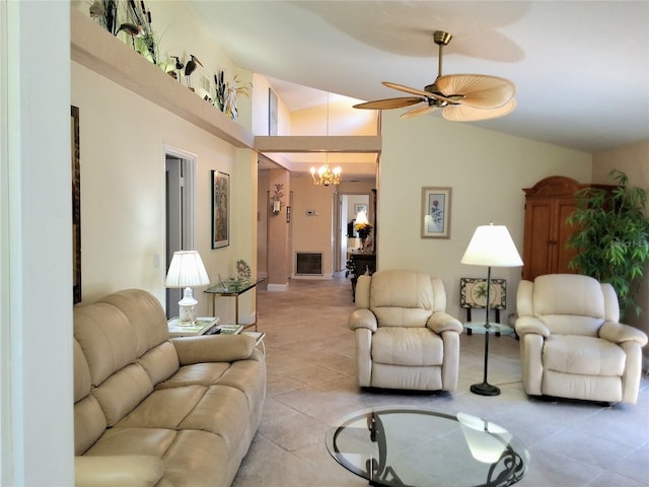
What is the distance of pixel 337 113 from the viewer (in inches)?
346

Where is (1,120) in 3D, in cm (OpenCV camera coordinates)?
(-43, -16, 60)

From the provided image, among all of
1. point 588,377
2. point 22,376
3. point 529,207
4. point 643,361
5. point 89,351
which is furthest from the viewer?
point 529,207

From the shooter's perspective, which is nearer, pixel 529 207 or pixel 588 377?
pixel 588 377

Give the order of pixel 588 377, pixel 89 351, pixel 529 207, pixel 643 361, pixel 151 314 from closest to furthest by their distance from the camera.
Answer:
pixel 89 351 < pixel 151 314 < pixel 588 377 < pixel 643 361 < pixel 529 207

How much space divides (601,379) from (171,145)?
13.4 feet

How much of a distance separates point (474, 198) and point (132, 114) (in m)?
4.27

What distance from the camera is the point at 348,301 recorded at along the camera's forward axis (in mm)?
8203

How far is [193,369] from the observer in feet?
9.98

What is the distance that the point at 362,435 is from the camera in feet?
8.64

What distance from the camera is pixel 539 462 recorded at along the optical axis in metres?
2.81

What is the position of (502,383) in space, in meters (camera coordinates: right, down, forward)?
(1.62, 1.27, 4.19)

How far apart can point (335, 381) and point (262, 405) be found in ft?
3.66

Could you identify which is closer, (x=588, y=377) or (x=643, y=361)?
(x=588, y=377)

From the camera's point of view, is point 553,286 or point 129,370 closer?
point 129,370

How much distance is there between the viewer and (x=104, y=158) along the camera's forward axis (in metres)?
3.11

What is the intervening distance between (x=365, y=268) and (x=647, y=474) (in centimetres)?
588

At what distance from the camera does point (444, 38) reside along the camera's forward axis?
323 cm

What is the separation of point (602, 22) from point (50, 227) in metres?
2.99

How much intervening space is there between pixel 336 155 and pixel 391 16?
6.37 m

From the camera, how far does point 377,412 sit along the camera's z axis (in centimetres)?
296

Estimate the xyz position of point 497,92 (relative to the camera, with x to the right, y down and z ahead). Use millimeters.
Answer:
(1083, -943, 2873)

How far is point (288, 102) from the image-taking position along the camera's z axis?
8.38m
